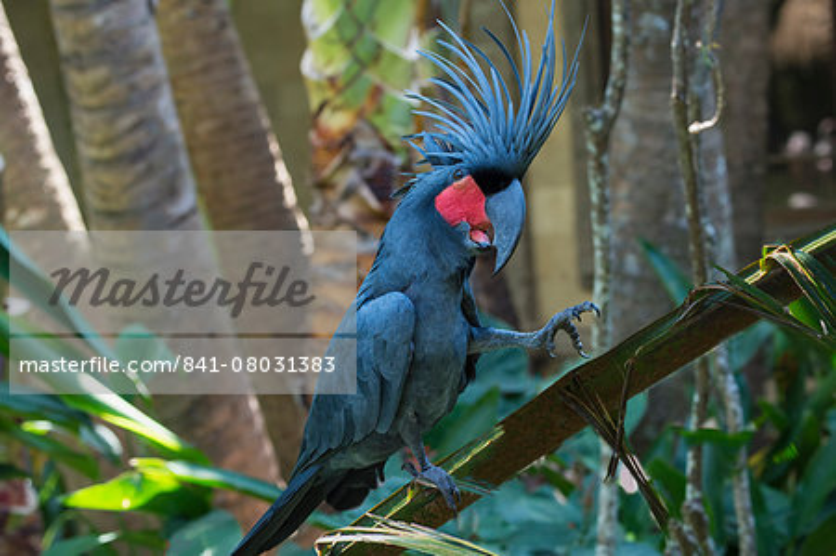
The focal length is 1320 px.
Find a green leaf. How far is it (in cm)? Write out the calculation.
Position in the image: (210, 476)
Edges: (130, 460), (281, 491)
Size in pixels = sqrt((281 - 130)^2 + (491 - 460)^2) = 154 px
Real size: about 22.0 cm
Distance from the camera = focal length * real size / size in pixels = 1320 * 22.0 / 154 = 188.6 cm
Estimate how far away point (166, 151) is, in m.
2.29
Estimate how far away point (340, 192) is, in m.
1.99
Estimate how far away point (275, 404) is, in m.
2.56
